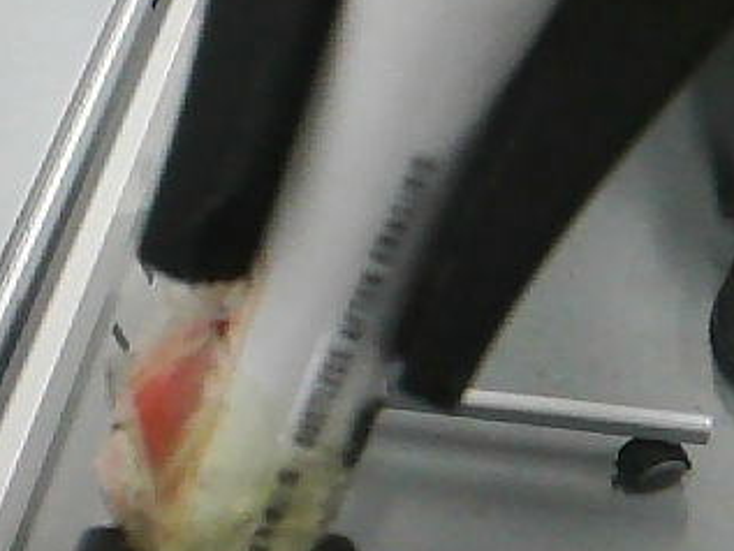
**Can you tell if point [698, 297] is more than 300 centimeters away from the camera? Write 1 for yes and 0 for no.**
0

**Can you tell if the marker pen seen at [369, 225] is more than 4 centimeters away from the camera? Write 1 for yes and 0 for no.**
1

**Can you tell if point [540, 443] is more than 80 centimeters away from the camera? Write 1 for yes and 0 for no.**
1

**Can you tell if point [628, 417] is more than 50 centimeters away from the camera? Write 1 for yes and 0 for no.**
1

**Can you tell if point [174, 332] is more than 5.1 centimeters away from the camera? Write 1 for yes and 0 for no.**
1

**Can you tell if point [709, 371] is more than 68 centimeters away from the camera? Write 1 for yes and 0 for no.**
1

